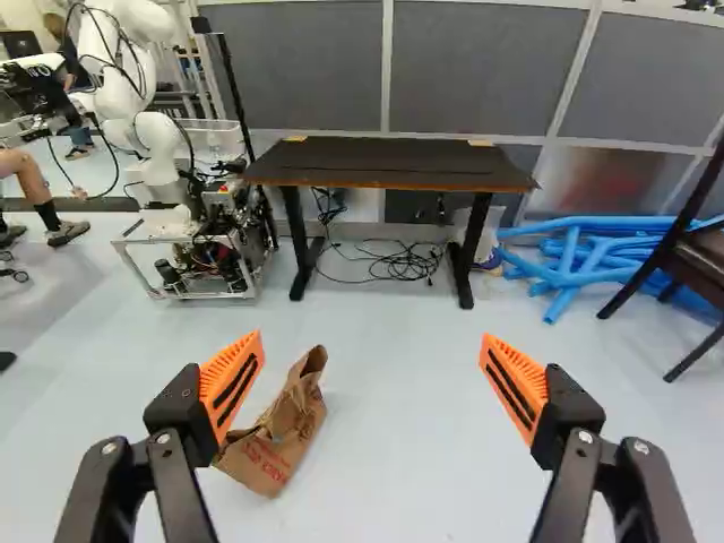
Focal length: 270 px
**I need the depth offset of the spot at pixel (419, 252) relative to the black tabletop at pixel (390, 162), please. Give it in meters. Answer in a sentence.**
The depth of the spot at pixel (419, 252) minus the depth of the black tabletop at pixel (390, 162) comes out to 0.620 m.

**please estimate depth for the spot at pixel (655, 479)
Give it in meters. Answer in a sentence.**
The spot at pixel (655, 479) lies at roughly 0.087 m from the camera.

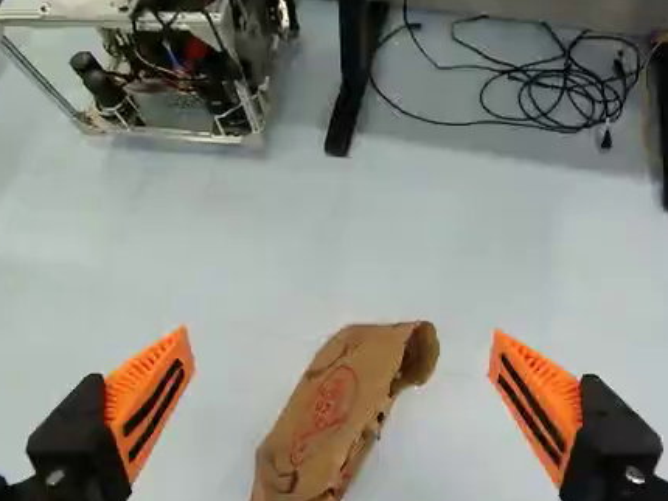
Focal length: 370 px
**I need the depth offset of the spot at pixel (33, 228) relative to the spot at pixel (305, 354), please. Give it in meters. Answer in a sentence.**
The depth of the spot at pixel (33, 228) minus the depth of the spot at pixel (305, 354) comes out to 0.160 m.

**please estimate depth for the bag at pixel (334, 416)
Give it in meters. Answer in a sentence.**
The bag at pixel (334, 416) lies at roughly 0.558 m from the camera.

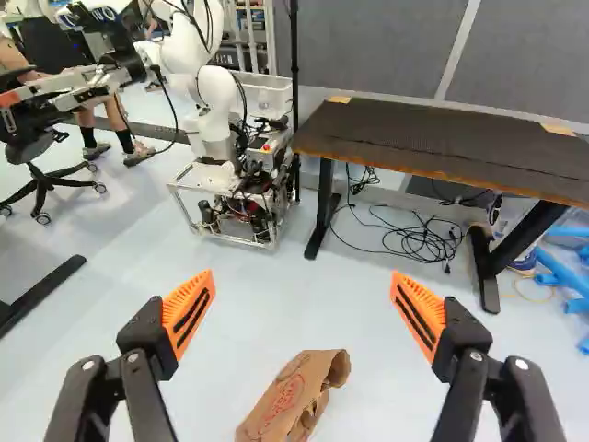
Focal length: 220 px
**I need the depth offset of the floor at pixel (137, 286) relative to the table at pixel (443, 152), please. Give it in meters. Answer in a sentence.**
The depth of the floor at pixel (137, 286) minus the depth of the table at pixel (443, 152) comes out to 0.360 m.

**please estimate depth for the bag at pixel (284, 401)
Give it in meters. Answer in a sentence.**
The bag at pixel (284, 401) lies at roughly 0.612 m from the camera.

